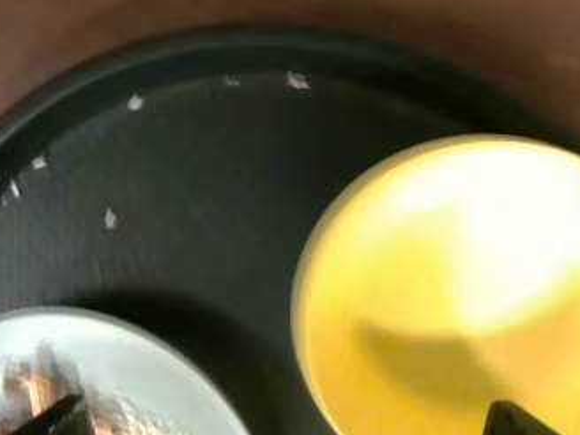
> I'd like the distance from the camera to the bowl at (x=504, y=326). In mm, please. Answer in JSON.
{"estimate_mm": 223}
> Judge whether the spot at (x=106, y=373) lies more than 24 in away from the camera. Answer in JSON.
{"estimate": false}
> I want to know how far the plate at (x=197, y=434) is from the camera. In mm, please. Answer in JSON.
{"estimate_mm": 251}
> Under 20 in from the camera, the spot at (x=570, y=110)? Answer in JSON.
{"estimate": true}
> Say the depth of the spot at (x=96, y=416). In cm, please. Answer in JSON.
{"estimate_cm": 25.6}
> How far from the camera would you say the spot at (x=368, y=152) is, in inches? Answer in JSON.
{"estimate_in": 9.1}
